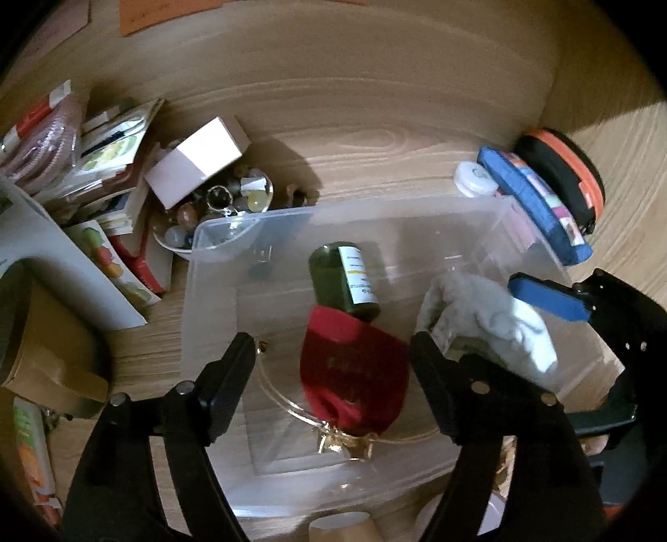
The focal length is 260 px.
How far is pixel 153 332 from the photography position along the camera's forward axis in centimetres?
17.3

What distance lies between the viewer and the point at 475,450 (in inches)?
1.84

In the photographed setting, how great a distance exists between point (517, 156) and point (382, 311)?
0.995 feet

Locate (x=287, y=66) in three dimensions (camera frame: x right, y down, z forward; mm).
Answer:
(-39, -172, 164)

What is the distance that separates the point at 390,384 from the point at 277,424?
0.262 ft

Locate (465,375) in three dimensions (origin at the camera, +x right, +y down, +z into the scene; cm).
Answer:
(4.6, 3.7, 7.6)

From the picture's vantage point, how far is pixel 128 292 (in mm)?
154

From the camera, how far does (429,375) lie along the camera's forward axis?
8.7cm

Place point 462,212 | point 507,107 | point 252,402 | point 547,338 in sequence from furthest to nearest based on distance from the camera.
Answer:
point 507,107, point 462,212, point 252,402, point 547,338

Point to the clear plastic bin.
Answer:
(250,225)

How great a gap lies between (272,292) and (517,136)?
0.408 m

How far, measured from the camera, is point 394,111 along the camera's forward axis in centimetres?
22.7

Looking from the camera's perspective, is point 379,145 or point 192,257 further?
point 379,145

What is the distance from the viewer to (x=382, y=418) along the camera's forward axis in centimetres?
13.1

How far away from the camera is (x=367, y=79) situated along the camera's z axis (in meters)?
0.191

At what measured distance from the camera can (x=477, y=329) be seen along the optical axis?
5.50 inches

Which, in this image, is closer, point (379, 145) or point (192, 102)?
point (192, 102)

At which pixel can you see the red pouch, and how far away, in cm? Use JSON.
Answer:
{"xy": [354, 375], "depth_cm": 13.3}

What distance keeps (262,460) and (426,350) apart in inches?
5.11
